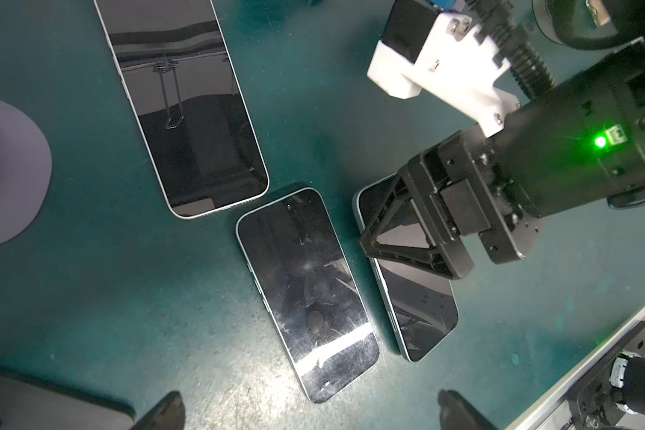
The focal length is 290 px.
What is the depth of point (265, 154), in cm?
22.1
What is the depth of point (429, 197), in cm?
15.1
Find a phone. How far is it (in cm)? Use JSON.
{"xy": [297, 262], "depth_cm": 21.7}
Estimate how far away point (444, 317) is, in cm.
26.1
